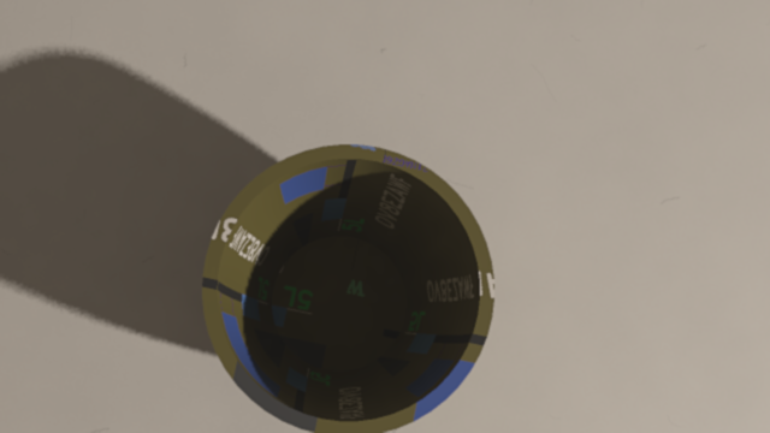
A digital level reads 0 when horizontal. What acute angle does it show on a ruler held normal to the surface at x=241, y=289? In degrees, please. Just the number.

12

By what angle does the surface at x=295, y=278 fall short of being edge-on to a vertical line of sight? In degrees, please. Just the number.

90

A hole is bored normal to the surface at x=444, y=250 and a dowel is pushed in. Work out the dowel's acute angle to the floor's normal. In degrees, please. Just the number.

81

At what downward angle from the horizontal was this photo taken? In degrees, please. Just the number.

80

